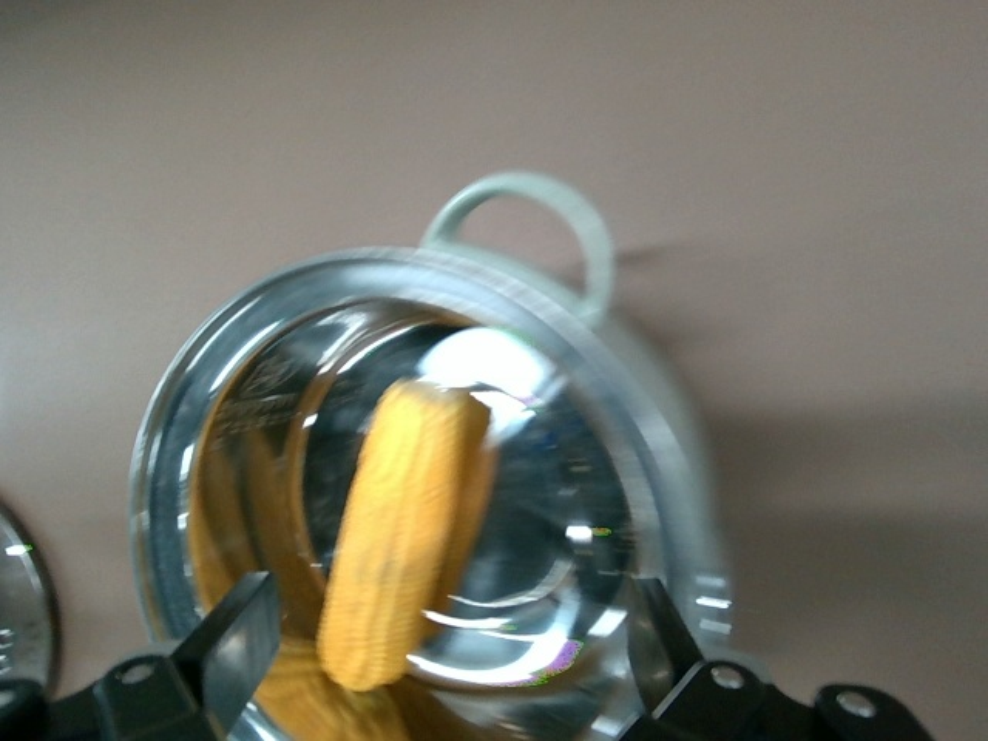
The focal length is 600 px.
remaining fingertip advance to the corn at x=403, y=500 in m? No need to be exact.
0.06 metres.
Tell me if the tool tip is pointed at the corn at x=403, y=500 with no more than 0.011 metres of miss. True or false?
False.
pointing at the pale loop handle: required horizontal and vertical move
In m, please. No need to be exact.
Right by 0.04 metres and up by 0.14 metres.
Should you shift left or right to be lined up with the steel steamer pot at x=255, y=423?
Left.
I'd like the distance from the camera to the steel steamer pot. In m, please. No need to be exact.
0.27 metres.
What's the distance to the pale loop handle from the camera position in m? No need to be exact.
0.33 metres.
